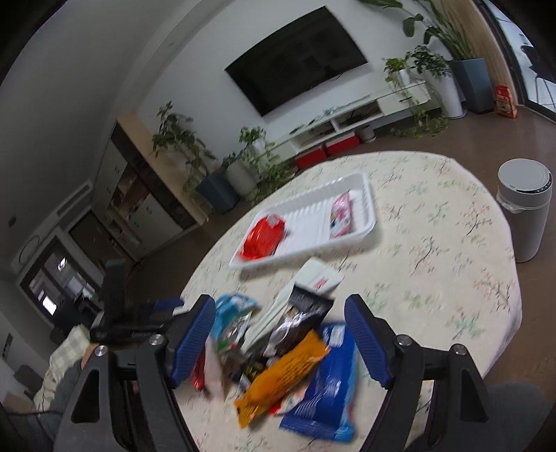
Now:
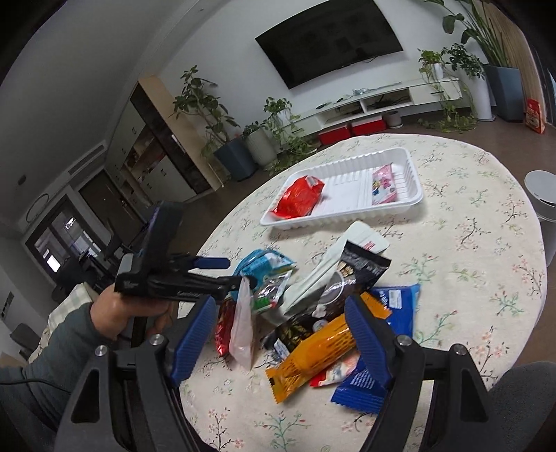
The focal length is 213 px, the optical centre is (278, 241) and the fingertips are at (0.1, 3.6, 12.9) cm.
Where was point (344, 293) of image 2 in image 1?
[290, 334]
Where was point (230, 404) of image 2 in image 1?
[209, 430]
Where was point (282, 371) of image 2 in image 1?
[243, 402]
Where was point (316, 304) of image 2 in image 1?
[267, 345]
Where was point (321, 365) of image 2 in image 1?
[274, 397]
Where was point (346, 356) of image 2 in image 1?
[298, 387]
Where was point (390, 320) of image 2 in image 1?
[328, 357]
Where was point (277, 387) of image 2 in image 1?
[242, 416]
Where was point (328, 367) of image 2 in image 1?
[283, 397]
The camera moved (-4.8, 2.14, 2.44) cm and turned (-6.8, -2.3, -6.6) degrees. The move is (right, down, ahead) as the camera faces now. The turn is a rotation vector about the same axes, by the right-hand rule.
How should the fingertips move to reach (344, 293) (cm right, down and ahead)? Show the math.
Match in image 1: (290, 334)
Lens distortion: too large to triangulate
Depth by eye: about 17.9 cm
Right of the camera: about 5.8 cm
Down from the camera: about 4.6 cm
From the fingertips = (right, down, depth) - fingertips = (5.8, 4.6, 17.9) - (0.1, 3.6, 12.9) = (5.7, 1.0, 5.0) cm
If I closed now, would that point be between the fingertips? no
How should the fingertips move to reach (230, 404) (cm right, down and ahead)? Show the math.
Match in image 1: (209, 430)
Lens distortion: too large to triangulate
Depth by eye: about 16.7 cm
Right of the camera: about -5.0 cm
Down from the camera: about 16.7 cm
From the fingertips = (right, down, depth) - fingertips = (-5.0, 16.7, 16.7) - (0.1, 3.6, 12.9) = (-5.1, 13.1, 3.8) cm
If I closed now, would that point be between the fingertips? no
